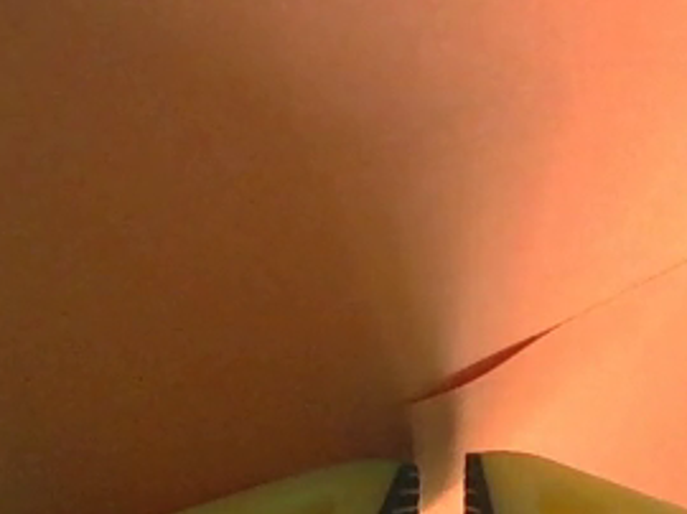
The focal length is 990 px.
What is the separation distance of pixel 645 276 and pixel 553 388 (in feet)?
0.049

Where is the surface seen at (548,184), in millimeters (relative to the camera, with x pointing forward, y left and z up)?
(88, -18, 7)

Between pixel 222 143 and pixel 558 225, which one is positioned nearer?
pixel 222 143

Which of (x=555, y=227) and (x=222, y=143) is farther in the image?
(x=555, y=227)

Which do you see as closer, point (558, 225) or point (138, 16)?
point (138, 16)

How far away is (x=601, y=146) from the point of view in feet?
0.292

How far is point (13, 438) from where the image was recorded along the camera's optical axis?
7.2cm

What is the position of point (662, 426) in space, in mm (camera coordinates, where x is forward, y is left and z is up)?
(117, -38, -20)

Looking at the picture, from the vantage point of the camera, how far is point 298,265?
7.8 centimetres

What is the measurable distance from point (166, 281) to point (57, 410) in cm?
1.2

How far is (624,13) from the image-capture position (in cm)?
8.3

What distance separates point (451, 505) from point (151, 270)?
0.046 meters

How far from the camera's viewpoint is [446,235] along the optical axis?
0.085 metres

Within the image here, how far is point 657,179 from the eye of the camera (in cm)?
9.5

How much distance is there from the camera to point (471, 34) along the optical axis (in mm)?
75

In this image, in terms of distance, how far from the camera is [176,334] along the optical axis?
0.075 metres

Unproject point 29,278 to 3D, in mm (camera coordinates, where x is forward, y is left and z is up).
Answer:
(67, 20, -1)

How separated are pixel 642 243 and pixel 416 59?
38mm

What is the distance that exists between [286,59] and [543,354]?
0.045m

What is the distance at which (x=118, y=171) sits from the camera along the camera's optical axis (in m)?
0.067
